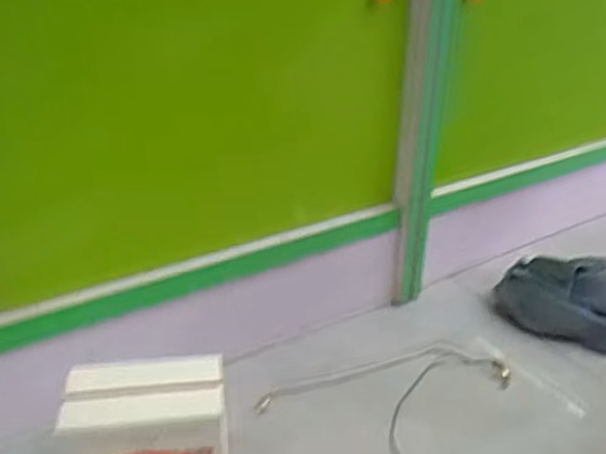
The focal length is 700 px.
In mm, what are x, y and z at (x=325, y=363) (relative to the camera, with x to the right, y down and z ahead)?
(25, 143, 727)

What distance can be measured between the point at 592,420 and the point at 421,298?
247mm

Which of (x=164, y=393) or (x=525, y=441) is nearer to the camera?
(x=164, y=393)

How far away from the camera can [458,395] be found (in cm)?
68.4

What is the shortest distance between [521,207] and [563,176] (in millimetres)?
79

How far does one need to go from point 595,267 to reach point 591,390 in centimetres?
15.1

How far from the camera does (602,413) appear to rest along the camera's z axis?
64.9cm

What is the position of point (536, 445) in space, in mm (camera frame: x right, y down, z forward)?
(215, 202, 624)

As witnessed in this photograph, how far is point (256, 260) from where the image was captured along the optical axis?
0.685m

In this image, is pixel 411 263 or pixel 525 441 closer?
pixel 525 441

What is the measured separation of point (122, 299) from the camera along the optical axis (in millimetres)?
618

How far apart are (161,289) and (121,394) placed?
0.426ft

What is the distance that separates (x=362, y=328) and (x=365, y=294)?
4.1 centimetres

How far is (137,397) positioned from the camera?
52.3cm

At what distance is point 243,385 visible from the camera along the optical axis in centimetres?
68.0

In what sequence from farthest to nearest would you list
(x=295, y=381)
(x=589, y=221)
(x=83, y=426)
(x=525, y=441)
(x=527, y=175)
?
(x=589, y=221) > (x=527, y=175) > (x=295, y=381) > (x=525, y=441) > (x=83, y=426)

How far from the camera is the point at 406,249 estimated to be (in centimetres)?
79.8

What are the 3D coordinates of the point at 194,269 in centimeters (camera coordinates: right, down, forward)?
(-9.7, 3.9, 65.3)

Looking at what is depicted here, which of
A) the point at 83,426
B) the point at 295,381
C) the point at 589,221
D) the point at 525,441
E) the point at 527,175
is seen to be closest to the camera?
the point at 83,426

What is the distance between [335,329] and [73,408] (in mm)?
332

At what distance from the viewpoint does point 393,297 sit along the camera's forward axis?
2.677 feet

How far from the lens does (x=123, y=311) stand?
627mm
